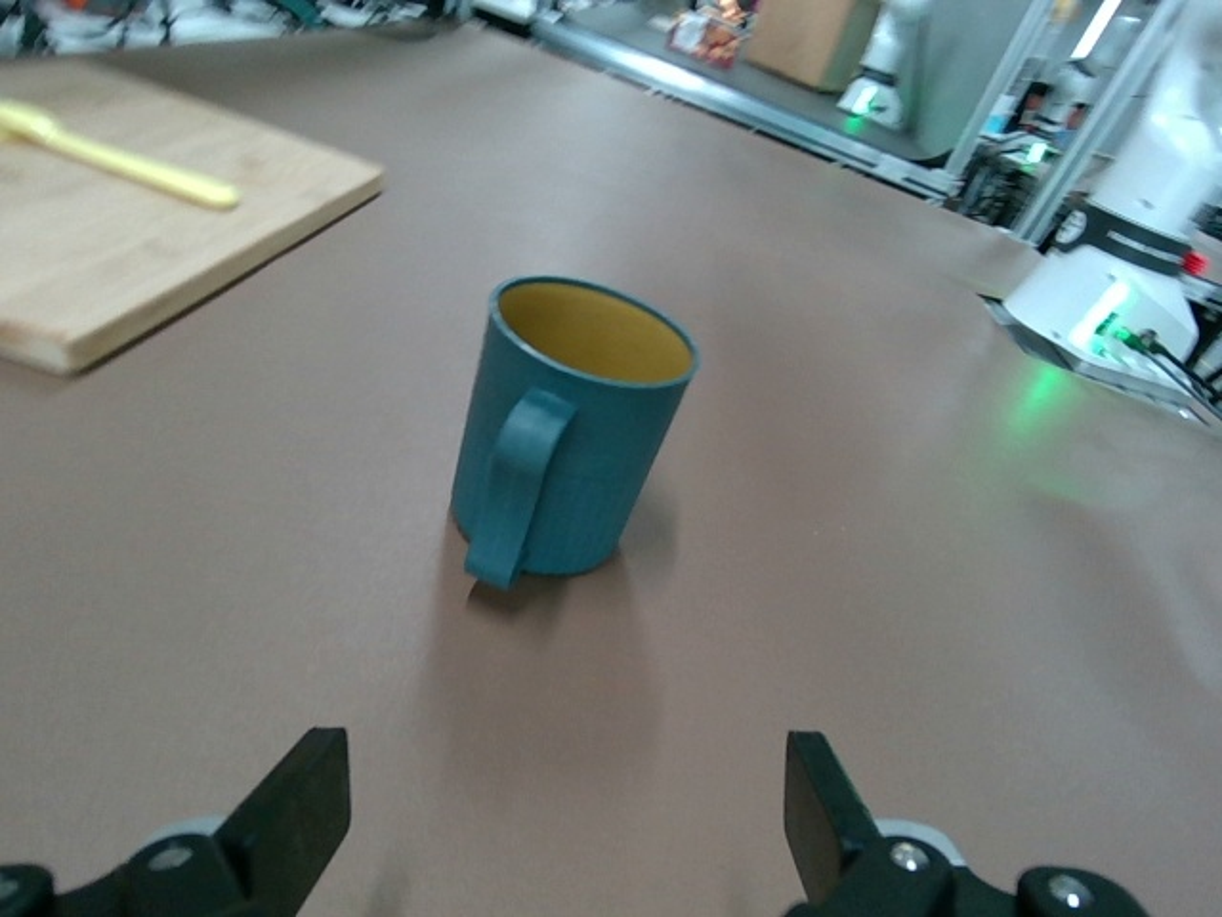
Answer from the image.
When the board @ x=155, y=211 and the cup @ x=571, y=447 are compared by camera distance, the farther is the board.
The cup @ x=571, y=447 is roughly 73 mm across.
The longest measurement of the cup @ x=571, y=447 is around 118 mm.
